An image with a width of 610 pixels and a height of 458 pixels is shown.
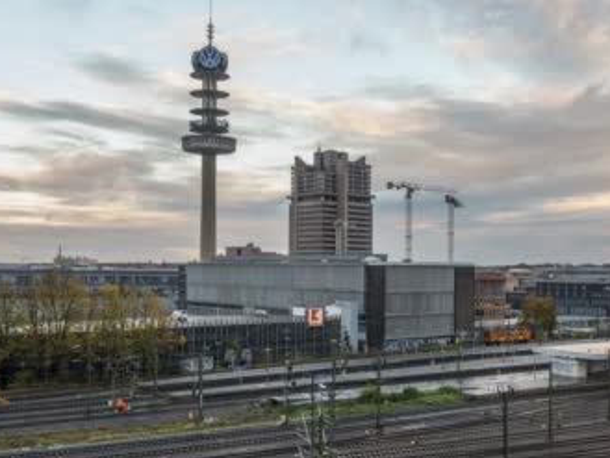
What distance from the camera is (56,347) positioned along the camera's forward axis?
8079cm

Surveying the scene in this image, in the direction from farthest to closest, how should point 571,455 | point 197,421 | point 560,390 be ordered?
point 560,390
point 197,421
point 571,455

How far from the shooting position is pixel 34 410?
216 feet

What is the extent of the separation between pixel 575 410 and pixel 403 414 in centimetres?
1478

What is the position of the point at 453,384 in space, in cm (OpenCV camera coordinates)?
(1484, 1557, 7894)

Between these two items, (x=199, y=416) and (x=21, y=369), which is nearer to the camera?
(x=199, y=416)

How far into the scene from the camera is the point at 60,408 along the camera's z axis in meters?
66.8

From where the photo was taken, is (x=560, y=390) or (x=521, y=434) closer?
(x=521, y=434)

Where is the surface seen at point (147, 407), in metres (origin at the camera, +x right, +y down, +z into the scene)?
(-13.26, 15.04, 67.65)

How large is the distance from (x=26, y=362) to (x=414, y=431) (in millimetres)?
42384

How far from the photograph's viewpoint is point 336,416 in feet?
202

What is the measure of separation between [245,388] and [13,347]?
2348 cm

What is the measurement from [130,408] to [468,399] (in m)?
29.1

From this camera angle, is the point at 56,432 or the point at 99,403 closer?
the point at 56,432

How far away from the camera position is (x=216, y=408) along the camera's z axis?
6636 cm

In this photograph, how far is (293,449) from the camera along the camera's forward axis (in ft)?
165

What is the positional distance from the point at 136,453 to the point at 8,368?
1375 inches

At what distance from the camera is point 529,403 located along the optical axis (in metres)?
68.6

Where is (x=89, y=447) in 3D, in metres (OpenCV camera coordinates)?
(-13.85, 14.13, 51.83)

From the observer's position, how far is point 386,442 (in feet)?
174

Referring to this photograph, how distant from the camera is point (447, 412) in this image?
2527 inches

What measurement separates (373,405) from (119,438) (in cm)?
2249

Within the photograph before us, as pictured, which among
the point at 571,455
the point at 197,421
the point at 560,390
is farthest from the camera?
the point at 560,390
